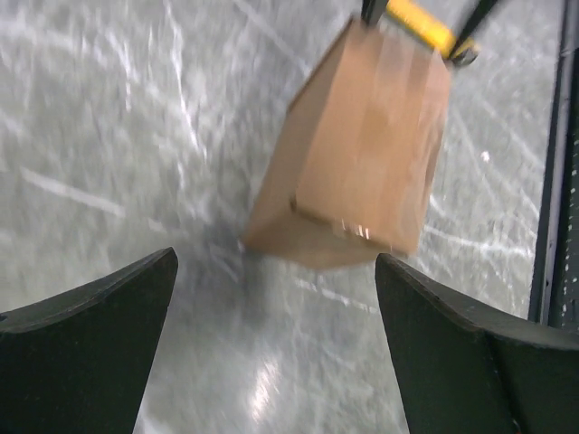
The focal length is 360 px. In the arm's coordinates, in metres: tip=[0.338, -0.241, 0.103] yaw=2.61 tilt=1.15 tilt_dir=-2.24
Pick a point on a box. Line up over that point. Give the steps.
Box: pixel (342, 199)
Spot straight below the gripper: (240, 278)
Error right in the image ~ 0.026 m
Error up in the image ~ 0.026 m
Image right, in the arm's axes = (cos(yaw), sin(yaw)) = (cos(2.61), sin(2.61)) = (-0.862, 0.507)
Image up, in the arm's axes = (-sin(yaw), cos(yaw)) = (-0.507, -0.862)
Move = error right * image right + error up * image up = 0.026 * (-0.862, 0.507) + 0.026 * (-0.507, -0.862) = (-0.036, -0.009) m
Target = tip + move = (0.338, -0.241) + (-0.036, -0.009) = (0.302, -0.250) m
Distance to move = sqrt((-0.036)**2 + (-0.009)**2) = 0.037 m
Lined up before moving (within 0.02 m)? 0.037 >= 0.02, so no
